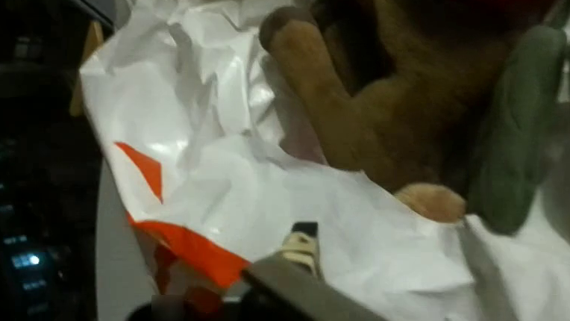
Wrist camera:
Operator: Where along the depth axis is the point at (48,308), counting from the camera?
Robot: 2.48 m.
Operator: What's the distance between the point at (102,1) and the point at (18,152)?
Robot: 1.29 m.
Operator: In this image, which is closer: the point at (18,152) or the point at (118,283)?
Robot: The point at (118,283).
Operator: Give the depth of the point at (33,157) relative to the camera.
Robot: 2.74 m.
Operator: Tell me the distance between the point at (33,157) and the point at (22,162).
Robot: 0.05 m.
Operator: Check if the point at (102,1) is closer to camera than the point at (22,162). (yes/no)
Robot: Yes.
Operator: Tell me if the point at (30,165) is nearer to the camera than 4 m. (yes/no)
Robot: Yes.
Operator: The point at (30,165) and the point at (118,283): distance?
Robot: 2.32 m.
